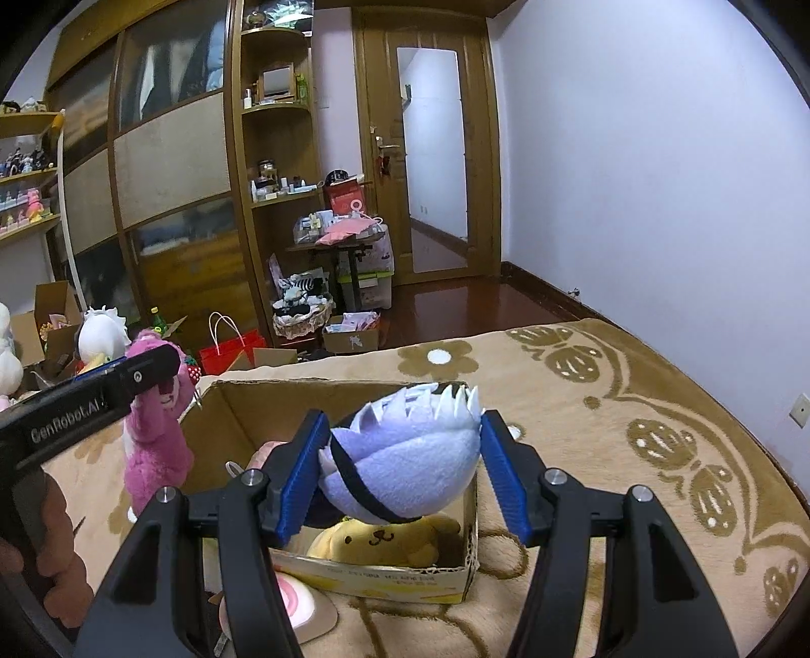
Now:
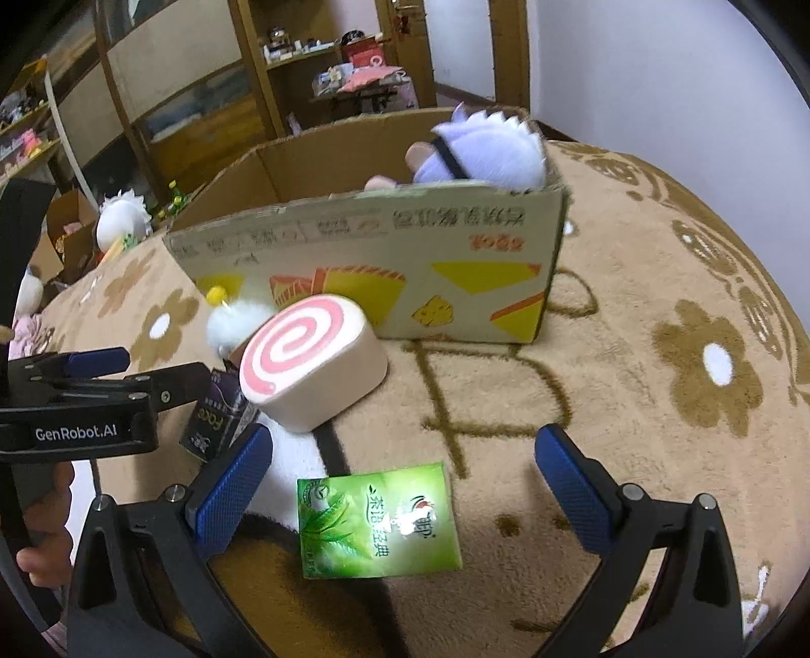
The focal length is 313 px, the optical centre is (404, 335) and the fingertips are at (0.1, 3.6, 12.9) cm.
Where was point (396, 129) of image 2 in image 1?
[343, 396]
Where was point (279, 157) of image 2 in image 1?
[239, 396]
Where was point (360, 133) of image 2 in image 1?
[311, 394]
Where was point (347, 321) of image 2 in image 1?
[301, 603]
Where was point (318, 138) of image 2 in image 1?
[275, 389]
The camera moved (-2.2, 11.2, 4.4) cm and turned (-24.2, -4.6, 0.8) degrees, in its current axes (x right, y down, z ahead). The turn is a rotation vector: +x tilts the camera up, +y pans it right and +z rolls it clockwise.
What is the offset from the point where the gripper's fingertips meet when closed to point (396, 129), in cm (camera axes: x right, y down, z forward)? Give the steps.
Match in image 1: (343, 396)
Lens distortion: too large to triangulate
Depth ~ 21.6 cm
Right of the camera ~ -0.7 cm
Down from the camera ~ -16.9 cm
Offset = (right, down, depth) - fingertips = (-0.7, -16.9, 21.6) - (0.1, 3.6, 12.9) = (-0.8, -20.5, 8.7) cm
Between the fingers? no
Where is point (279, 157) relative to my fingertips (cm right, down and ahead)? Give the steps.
Match in image 1: (239, 396)
Lens distortion: too large to triangulate
Depth ~ 24.5 cm
Right of the camera ~ -11.9 cm
Down from the camera ~ -16.9 cm
Offset = (right, down, depth) - fingertips = (-11.9, -16.9, 24.5) - (0.1, 3.6, 12.9) = (-12.0, -20.5, 11.6) cm
Between the fingers? no
